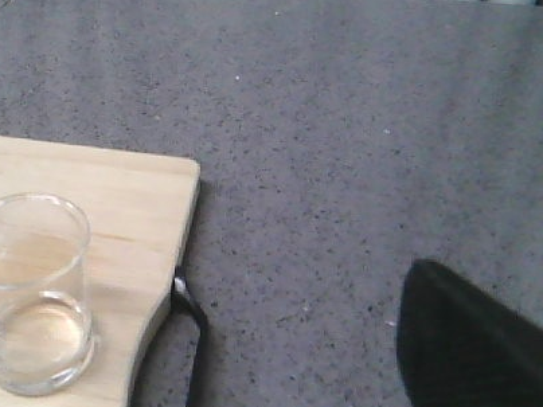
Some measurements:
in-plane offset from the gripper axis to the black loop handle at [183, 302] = 0.1 in right, then 4.2 in down
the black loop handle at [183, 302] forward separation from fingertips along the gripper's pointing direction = 6.1 in
